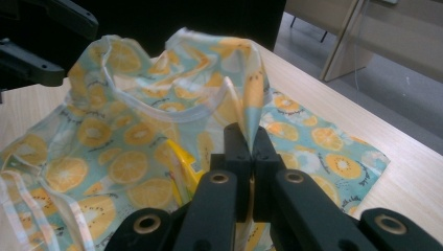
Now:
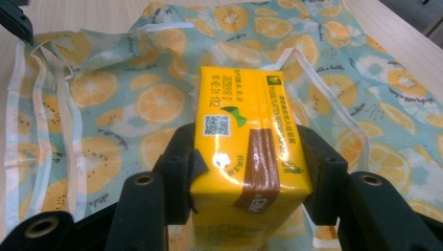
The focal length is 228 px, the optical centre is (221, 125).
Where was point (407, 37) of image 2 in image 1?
[294, 77]
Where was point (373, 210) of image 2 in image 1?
on the gripper
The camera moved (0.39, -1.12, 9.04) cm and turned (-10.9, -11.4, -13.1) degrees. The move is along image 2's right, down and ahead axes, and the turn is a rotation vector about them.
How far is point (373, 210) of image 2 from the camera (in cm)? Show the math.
Same point in image 1: it moves with the camera, so can't triangulate
Depth by eye ≈ 5.5 cm
